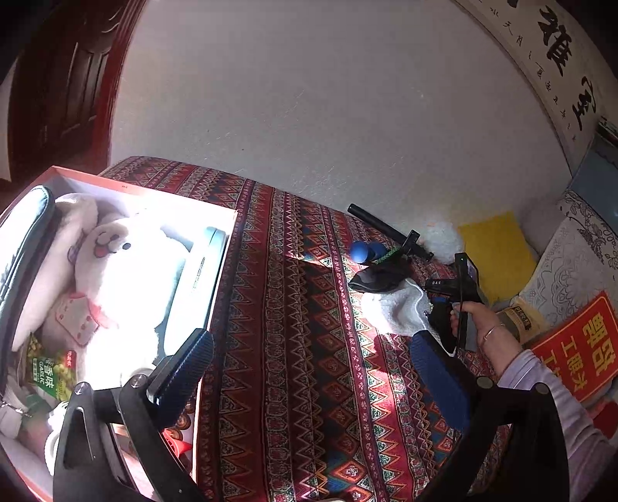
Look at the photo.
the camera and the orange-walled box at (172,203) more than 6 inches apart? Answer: yes
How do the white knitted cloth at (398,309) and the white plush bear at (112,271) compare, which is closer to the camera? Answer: white plush bear
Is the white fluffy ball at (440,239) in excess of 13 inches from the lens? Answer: yes
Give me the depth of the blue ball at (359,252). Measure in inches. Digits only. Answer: 20.7
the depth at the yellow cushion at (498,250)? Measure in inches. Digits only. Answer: 29.1
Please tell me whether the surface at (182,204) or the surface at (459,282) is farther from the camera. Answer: surface at (459,282)
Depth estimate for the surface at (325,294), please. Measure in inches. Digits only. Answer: 16.7
